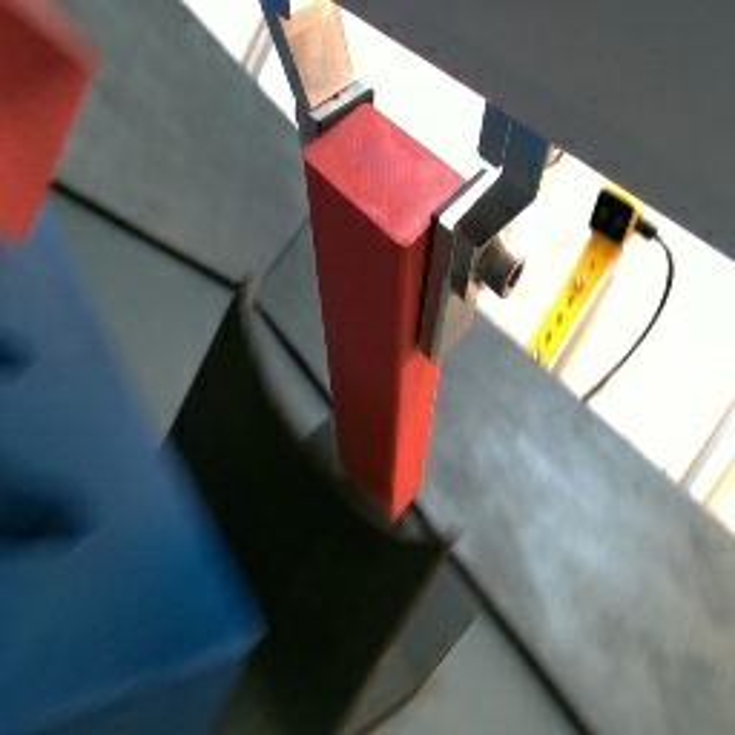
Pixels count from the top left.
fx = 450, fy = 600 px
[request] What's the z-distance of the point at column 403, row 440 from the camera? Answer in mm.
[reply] 172
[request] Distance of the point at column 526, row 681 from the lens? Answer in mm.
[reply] 293
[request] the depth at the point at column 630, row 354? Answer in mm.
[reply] 505
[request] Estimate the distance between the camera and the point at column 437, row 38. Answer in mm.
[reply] 78
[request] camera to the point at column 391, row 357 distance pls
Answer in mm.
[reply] 137
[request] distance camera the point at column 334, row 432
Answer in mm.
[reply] 274
